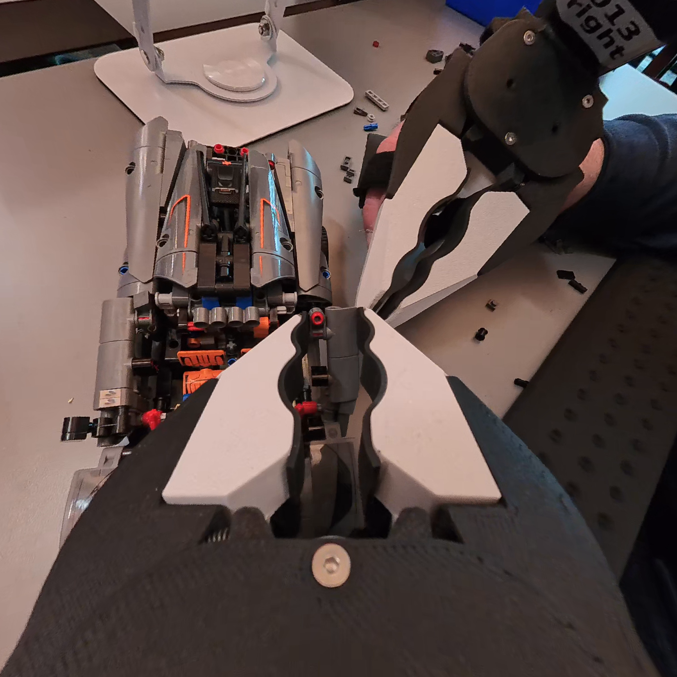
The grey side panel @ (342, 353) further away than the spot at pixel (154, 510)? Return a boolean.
True

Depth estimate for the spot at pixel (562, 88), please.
Approximately 15.3 centimeters.

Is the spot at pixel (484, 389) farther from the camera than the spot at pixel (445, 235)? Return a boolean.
True

